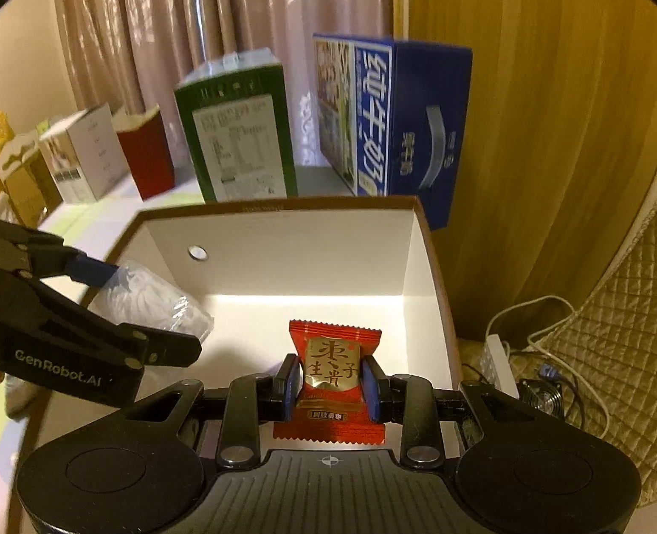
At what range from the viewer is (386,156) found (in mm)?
307

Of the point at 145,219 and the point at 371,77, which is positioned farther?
the point at 371,77

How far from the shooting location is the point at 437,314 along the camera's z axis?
0.568ft

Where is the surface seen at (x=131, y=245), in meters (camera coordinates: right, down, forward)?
(-0.172, -0.021, 0.241)

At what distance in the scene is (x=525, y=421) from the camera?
63 mm

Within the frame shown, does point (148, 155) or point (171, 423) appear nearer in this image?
point (171, 423)

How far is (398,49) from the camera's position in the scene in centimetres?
22.6

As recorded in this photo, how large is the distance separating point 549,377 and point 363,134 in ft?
1.950

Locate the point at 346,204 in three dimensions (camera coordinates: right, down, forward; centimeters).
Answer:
(1.4, -4.8, 24.3)

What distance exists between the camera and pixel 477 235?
53.7cm

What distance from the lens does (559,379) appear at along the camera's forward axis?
504 millimetres

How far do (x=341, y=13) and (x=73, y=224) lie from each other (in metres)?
1.140

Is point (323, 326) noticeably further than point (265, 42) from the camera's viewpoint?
No

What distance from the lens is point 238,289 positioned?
32.0cm

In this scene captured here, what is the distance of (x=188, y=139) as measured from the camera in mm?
332

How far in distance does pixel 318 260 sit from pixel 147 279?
14.9 cm

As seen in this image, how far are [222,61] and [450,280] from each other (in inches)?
23.09
